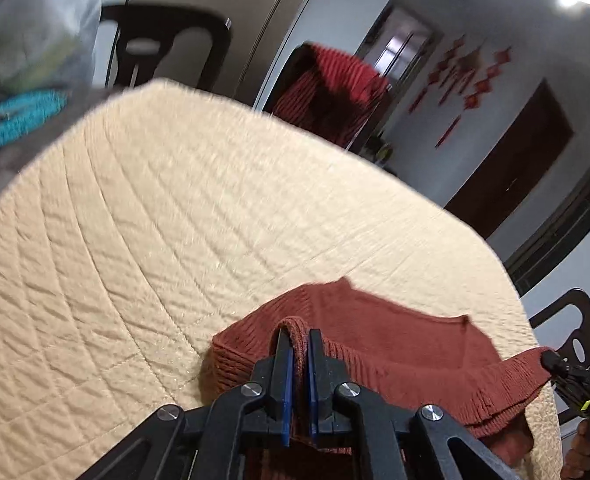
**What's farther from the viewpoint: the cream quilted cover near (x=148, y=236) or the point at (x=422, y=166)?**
point at (x=422, y=166)

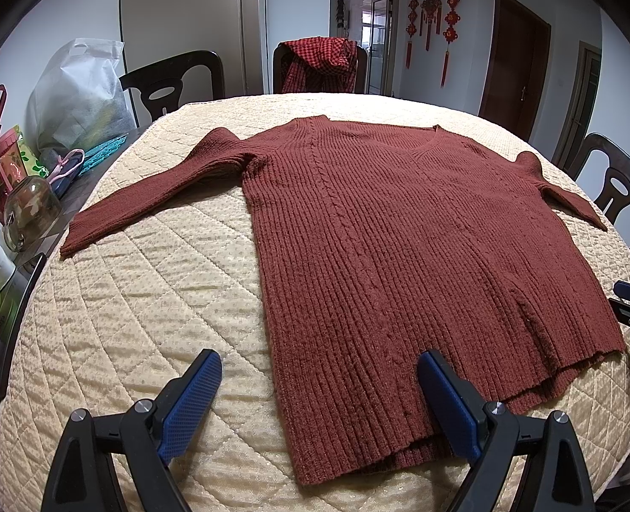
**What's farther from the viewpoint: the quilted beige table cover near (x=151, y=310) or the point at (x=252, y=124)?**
point at (x=252, y=124)

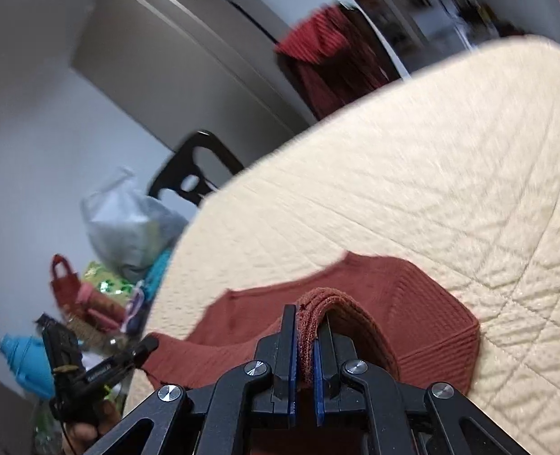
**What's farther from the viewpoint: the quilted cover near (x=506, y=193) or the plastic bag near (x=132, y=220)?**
plastic bag

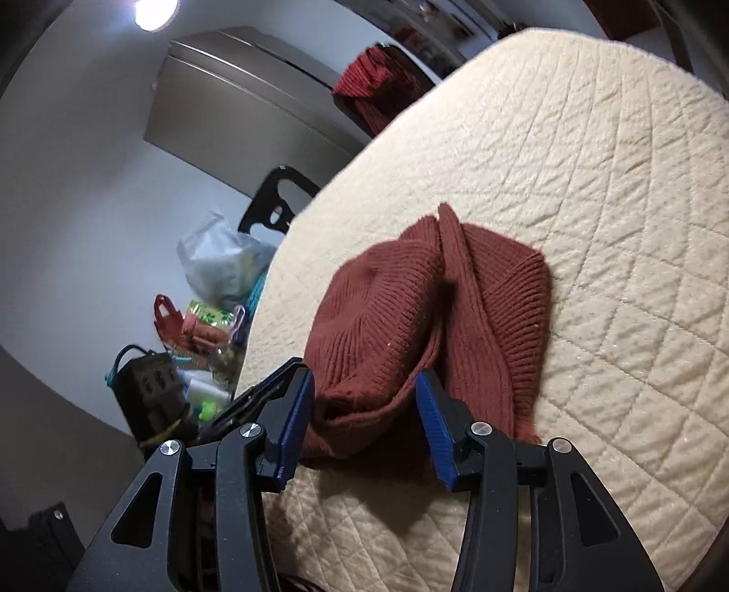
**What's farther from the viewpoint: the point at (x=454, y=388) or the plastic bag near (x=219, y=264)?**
plastic bag near (x=219, y=264)

